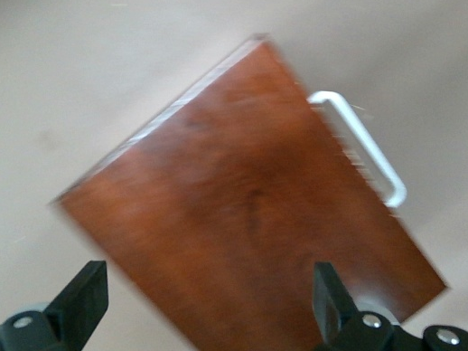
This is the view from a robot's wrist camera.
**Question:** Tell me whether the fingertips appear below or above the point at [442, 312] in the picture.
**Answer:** above

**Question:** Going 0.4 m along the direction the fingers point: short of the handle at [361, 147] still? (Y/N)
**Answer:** N

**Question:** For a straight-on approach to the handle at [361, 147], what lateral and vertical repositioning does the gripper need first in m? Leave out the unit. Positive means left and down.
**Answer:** -0.163, -0.028

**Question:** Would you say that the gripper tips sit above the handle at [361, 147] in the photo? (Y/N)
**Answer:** N

